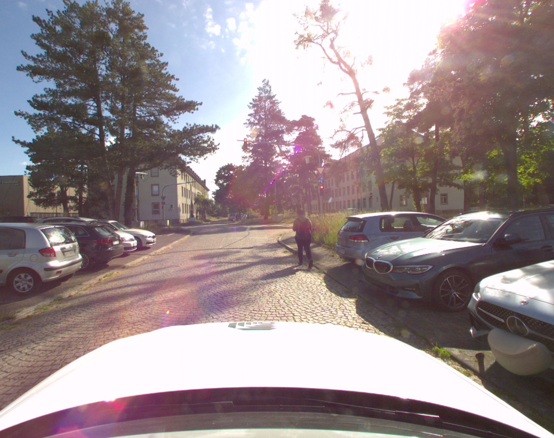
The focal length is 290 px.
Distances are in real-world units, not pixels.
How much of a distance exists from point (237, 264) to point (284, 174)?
30578 millimetres

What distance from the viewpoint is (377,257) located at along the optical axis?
5.33 m

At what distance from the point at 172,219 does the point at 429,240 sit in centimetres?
5246

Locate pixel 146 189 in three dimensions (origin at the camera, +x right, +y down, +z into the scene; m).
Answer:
(-24.88, -5.45, 51.98)

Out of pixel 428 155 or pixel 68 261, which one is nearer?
pixel 68 261

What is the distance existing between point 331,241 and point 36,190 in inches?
2156

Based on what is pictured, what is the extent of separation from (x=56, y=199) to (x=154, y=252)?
39.9m

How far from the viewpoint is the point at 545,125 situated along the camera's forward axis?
19.0 m

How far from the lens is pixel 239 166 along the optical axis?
50869 millimetres

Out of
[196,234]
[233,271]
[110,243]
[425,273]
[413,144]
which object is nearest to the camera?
[425,273]

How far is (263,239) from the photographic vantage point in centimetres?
1771

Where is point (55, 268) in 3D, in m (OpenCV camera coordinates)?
(-4.86, 1.08, 5.87)

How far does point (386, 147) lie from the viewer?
3230 cm

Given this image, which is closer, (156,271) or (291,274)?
(291,274)

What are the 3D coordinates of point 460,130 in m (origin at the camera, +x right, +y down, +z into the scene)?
(6.26, -3.01, 10.62)

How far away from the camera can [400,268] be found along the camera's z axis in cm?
497

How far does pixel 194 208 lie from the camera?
7464 cm

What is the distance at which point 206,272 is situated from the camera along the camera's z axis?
7.72 metres

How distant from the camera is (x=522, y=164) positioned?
21.8 m

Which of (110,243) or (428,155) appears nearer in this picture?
(110,243)

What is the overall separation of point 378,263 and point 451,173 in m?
32.0

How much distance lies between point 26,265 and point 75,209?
4387 cm

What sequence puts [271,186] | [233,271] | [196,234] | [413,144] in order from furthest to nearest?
[271,186], [413,144], [196,234], [233,271]
